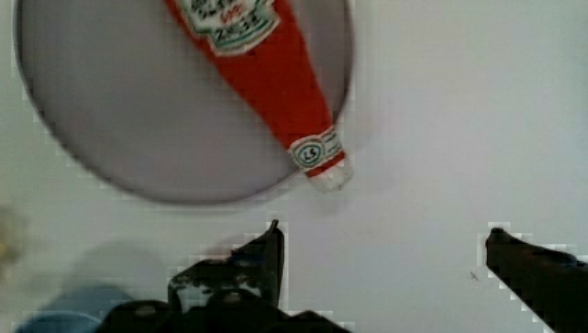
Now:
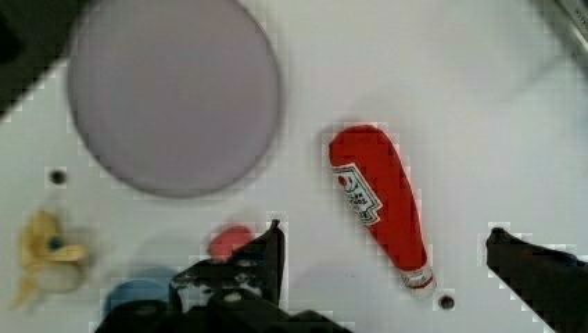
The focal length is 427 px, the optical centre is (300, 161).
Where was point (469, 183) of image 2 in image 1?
[470, 189]
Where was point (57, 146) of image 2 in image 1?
out of view
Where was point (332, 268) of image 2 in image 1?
hidden
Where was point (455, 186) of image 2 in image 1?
[449, 190]
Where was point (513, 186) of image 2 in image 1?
[537, 205]
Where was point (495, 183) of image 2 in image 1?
[510, 196]
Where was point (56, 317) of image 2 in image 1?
out of view
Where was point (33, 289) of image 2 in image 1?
out of view
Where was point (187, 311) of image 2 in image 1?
on the gripper
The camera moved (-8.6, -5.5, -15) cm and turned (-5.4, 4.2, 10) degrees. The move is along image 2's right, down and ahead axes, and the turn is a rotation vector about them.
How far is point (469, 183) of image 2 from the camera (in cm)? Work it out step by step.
Match in image 1: (470, 189)
Lens distortion: small
Without the rotation = (470, 189) rotated by (5.4, -4.2, -10) degrees = (434, 122)
Parallax in y = 122 − 183 = -61 px
Pixels from centre = 122 − 161 = -39 px
Depth = (focal length × move down − pixels from centre × move ahead) ÷ parallax = (427 × (-5.5) − (-39) × (-15)) ÷ (-61) = (-2348.5 − 585) ÷ (-61) = -2933.5 ÷ (-61) = 48.1 cm
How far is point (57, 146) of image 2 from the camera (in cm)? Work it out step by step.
Match in image 1: out of view, so can't triangulate
Depth by eye ≈ 46.0 cm
